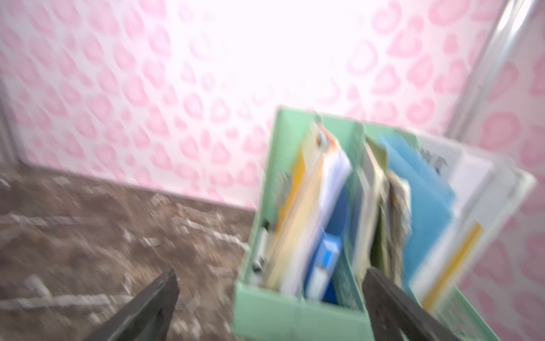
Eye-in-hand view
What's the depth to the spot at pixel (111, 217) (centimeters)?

41.8

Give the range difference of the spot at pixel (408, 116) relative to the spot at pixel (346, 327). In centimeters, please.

23.1

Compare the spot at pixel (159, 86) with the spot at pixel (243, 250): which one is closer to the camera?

spot at pixel (243, 250)

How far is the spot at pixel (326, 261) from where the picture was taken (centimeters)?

23.2

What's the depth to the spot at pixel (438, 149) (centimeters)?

27.4

